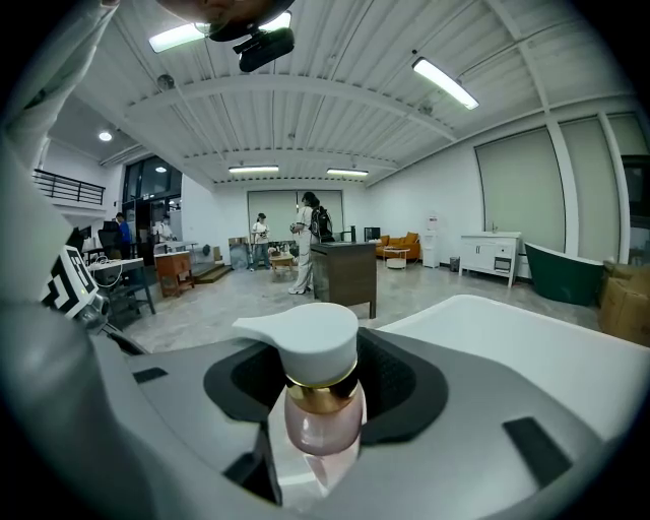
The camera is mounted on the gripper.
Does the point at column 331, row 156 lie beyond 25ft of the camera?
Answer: no
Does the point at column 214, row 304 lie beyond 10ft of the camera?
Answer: no
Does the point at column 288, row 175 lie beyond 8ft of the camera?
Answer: yes
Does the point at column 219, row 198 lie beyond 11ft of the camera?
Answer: yes
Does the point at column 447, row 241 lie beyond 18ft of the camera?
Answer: no
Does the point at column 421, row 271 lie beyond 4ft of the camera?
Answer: yes
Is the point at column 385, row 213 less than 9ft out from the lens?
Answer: no
